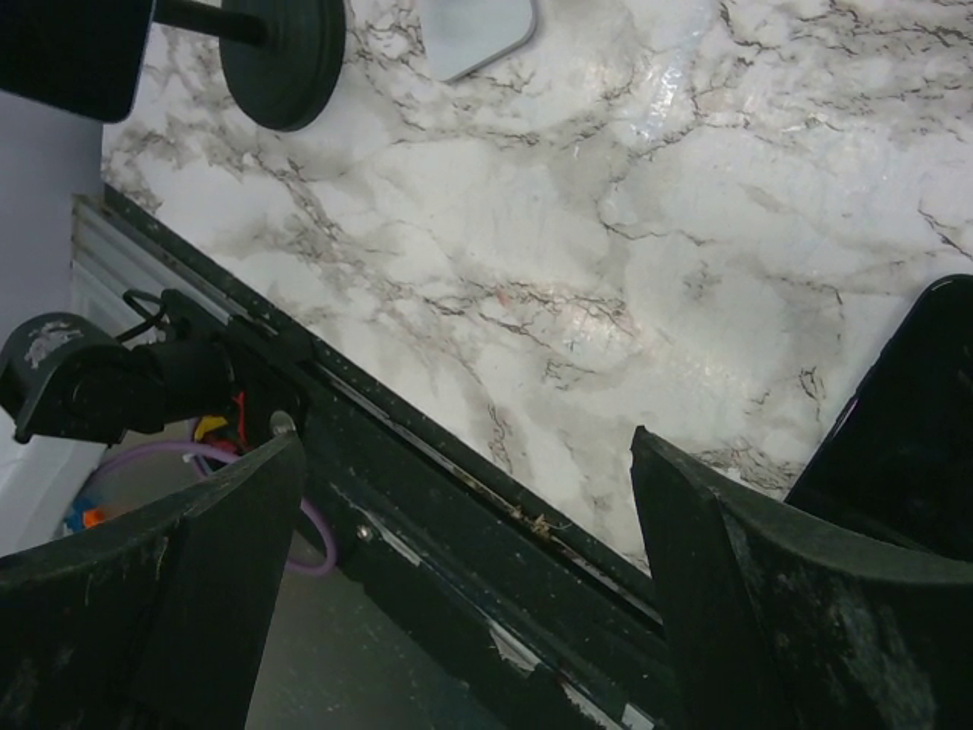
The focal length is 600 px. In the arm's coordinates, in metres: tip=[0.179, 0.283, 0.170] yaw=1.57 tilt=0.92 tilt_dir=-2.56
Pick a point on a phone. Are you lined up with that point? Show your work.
Phone: pixel (890, 475)
Where the gripper would land if it went straight down: (677, 370)
Offset right in the image ≈ 0.085 m
Offset up in the image ≈ -0.032 m
Image right, in the arm's axes = (cos(yaw), sin(yaw)) = (cos(1.57), sin(1.57)) = (0.001, 1.000)
Image up, in the arm's axes = (-sin(yaw), cos(yaw)) = (-1.000, 0.001)
Move = offset right × image right + offset up × image up = 0.085 × (0.001, 1.000) + (-0.032) × (-1.000, 0.001) = (0.032, 0.085) m
Target = tip + move = (0.179, 0.283) + (0.032, 0.085) = (0.211, 0.368) m
Length of the move = √(0.032² + 0.085²) = 0.091 m
Lined up (within 0.02 m)? 0.091 ≥ 0.02, so no
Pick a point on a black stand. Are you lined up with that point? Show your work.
Black stand: pixel (282, 46)
Where the gripper would land if it went straight down: (677, 370)
Offset right in the image ≈ -0.244 m
Offset up in the image ≈ 0.188 m
Image right, in the arm's axes = (cos(yaw), sin(yaw)) = (cos(1.57), sin(1.57)) = (0.001, 1.000)
Image up, in the arm's axes = (-sin(yaw), cos(yaw)) = (-1.000, 0.001)
Move = offset right × image right + offset up × image up = -0.244 × (0.001, 1.000) + 0.188 × (-1.000, 0.001) = (-0.188, -0.244) m
Target = tip + move = (0.179, 0.283) + (-0.188, -0.244) = (-0.009, 0.039) m
Length of the move = √((-0.188)² + (-0.244)²) = 0.308 m
Lined up (within 0.02 m)? 0.308 ≥ 0.02, so no
